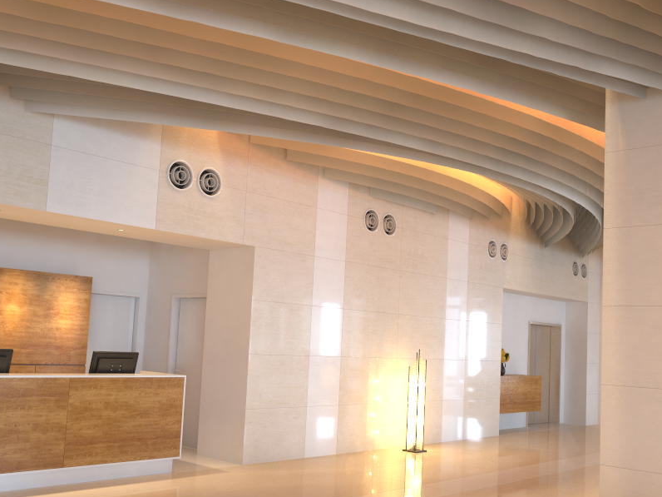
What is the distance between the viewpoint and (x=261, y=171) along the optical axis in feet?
29.9

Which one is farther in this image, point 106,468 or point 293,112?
point 106,468

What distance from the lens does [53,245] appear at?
32.4ft

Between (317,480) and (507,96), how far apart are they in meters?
4.44

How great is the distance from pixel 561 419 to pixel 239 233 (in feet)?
32.2

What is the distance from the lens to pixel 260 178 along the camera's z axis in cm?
909

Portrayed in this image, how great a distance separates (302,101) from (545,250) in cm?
885

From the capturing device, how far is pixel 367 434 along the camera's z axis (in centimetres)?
1025

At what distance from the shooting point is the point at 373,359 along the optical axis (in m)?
10.4

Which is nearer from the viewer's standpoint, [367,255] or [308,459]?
[308,459]

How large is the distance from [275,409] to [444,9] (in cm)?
570

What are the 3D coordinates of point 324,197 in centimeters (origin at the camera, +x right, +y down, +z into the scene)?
(-8, -67, 988)

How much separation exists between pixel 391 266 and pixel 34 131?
5.42 meters

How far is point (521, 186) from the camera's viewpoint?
9076 millimetres

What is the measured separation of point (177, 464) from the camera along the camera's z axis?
846 centimetres

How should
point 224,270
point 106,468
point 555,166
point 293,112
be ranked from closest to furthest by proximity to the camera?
point 293,112
point 106,468
point 555,166
point 224,270

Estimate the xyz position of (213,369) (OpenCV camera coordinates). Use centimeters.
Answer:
(-147, 151, 923)

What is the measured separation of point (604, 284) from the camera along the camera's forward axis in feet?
19.2

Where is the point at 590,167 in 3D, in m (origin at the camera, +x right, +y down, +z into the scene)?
(3.19, -0.99, 9.04)

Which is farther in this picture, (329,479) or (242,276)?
(242,276)

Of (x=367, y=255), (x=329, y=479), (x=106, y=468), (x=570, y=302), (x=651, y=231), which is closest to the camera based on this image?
(x=651, y=231)

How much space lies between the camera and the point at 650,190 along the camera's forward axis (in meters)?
5.69

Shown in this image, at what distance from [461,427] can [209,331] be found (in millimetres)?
4837
